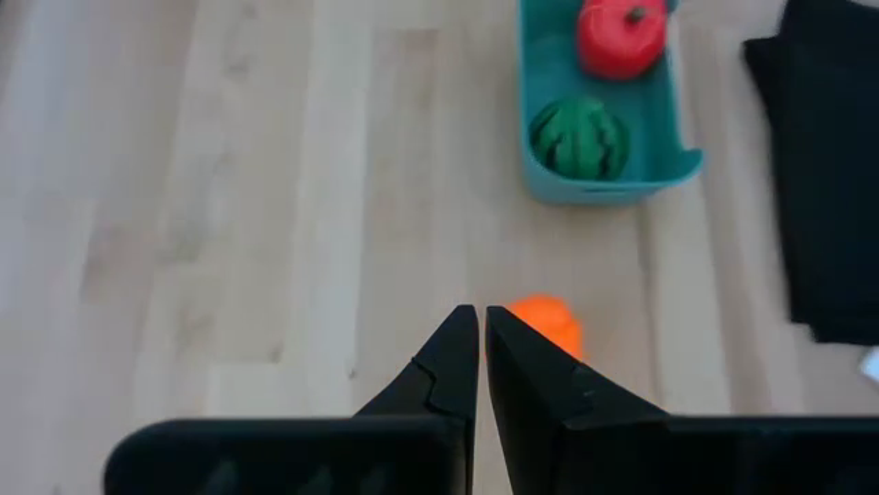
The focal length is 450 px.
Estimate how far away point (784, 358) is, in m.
0.28
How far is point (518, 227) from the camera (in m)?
0.30
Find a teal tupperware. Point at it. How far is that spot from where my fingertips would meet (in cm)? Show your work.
Where the fingertips would meet: pixel (484, 329), depth ≈ 11.0 cm
Teal tupperware: pixel (664, 164), depth ≈ 28.4 cm
Ahead = object depth - fingertip depth = 28.4 - 11.0 = 17.4 cm
Right of the fingertips ≈ 13.2 cm
Down from the fingertips ≈ -7.5 cm
Distance = √(ahead² + right² + down²) = √(17.4² + 13.2² + (-7.5)²) = 23.1 cm
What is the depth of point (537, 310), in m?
0.25
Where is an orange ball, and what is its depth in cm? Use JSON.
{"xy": [541, 310], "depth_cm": 25.2}
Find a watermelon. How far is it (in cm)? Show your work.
Pixel: (578, 132)
Opposite edges: (530, 136), (629, 140)
Apparent span = √((629 - 530)² + (140 - 136)²) = 99 px
True span ≈ 5.7 cm
Depth = focal length × true span / apparent span = 450 × 5.7 / 99 = 25.9 cm
